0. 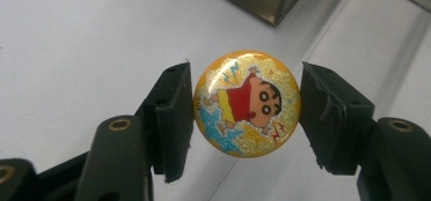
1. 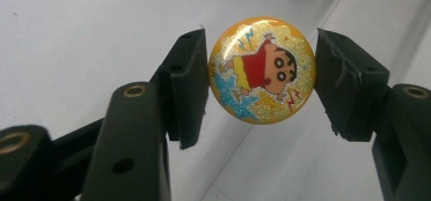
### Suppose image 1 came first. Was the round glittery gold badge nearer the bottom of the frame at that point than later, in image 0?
no

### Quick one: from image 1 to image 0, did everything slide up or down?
down

